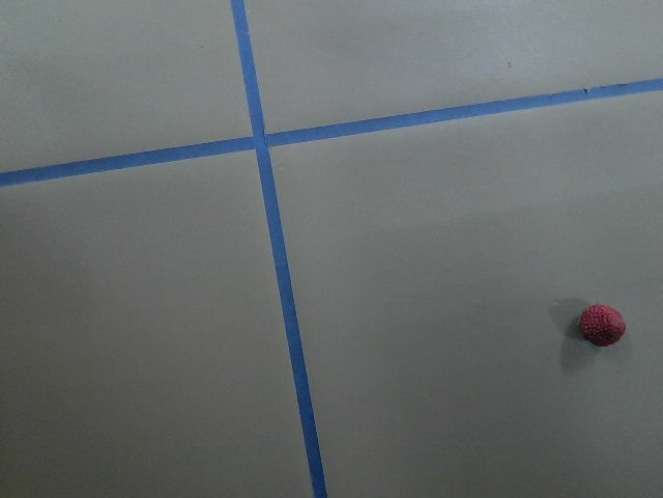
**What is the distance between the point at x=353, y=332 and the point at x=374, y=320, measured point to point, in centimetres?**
The Euclidean distance from the point at x=353, y=332 to the point at x=374, y=320 measures 1.8 cm.

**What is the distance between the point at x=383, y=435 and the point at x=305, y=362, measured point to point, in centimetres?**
The Euclidean distance from the point at x=383, y=435 to the point at x=305, y=362 measures 7.9 cm.

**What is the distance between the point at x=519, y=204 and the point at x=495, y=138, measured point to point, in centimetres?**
The Euclidean distance from the point at x=519, y=204 to the point at x=495, y=138 measures 5.5 cm.

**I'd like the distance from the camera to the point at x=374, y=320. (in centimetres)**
The range from the camera to the point at x=374, y=320 is 36.1 cm.

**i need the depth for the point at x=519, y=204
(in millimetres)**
The camera is separated from the point at x=519, y=204 by 376 mm.

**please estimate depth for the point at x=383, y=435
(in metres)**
The estimated depth of the point at x=383, y=435 from the camera is 0.356 m.

